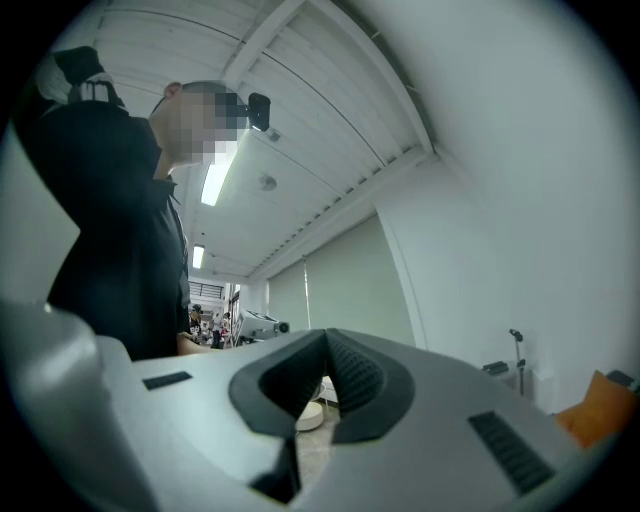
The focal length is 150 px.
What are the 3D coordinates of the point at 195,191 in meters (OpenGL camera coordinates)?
(-1.700, 0.830, -1.538)

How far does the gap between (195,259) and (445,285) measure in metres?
3.986

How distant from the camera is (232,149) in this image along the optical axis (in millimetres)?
1019

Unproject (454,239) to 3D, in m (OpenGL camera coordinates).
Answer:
(1.178, 0.140, -1.134)

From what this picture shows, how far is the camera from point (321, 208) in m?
2.400

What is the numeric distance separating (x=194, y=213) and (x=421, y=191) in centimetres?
309.5

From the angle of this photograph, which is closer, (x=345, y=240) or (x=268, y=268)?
(x=345, y=240)

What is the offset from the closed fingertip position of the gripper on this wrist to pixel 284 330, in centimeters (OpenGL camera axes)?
(-6.6, -8.2, -14.2)

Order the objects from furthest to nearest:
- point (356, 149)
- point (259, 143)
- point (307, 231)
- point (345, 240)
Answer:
point (307, 231)
point (345, 240)
point (356, 149)
point (259, 143)

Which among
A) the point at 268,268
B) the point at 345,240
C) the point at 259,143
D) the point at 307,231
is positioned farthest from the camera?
the point at 268,268

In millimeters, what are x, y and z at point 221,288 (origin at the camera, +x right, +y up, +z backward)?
(-4504, -1462, -5741)

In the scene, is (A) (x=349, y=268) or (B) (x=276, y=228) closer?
(A) (x=349, y=268)

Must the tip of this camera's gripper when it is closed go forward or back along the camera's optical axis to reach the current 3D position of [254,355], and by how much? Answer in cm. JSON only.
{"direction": "back", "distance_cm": 4.2}

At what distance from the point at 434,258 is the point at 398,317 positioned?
74.4 centimetres

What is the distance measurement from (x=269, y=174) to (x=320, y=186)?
2.298ft

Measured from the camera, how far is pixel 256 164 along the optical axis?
1.547 meters

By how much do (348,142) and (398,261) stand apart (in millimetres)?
1430

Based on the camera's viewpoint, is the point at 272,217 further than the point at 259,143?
Yes

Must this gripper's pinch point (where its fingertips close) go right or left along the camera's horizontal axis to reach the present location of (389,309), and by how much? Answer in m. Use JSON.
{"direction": "right", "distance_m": 0.742}

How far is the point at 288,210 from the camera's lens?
7.651ft

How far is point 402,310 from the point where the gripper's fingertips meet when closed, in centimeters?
172.7

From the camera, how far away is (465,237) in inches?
41.76

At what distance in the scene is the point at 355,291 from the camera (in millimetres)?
2008

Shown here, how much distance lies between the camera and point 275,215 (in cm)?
239.2

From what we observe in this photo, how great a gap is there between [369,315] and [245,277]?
4.135 metres

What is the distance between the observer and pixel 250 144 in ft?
4.327

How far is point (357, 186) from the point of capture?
2.058 meters
